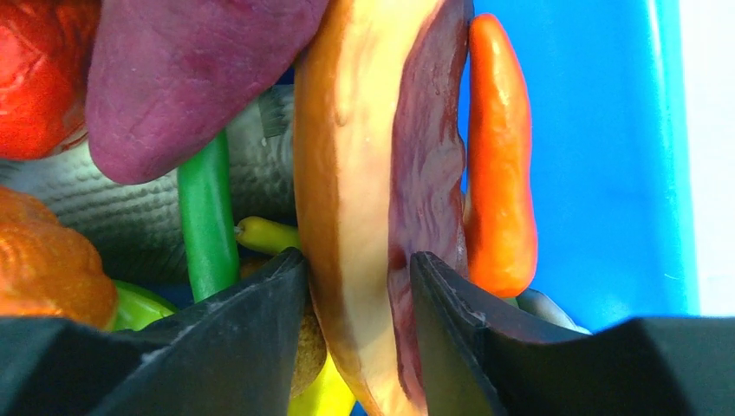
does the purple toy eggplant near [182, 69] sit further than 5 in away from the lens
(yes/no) No.
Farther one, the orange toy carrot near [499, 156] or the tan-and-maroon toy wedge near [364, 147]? The orange toy carrot.
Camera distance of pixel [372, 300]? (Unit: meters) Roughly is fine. 0.12 m.
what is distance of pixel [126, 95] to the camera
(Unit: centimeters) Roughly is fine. 9 cm.
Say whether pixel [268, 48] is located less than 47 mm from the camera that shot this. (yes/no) No.
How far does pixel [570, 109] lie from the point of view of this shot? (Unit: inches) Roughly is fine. 7 in.
